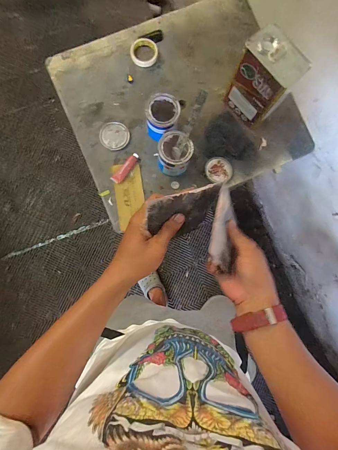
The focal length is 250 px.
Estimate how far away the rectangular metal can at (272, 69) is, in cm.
77.1
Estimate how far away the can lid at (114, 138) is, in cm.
87.7
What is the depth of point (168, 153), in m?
0.770
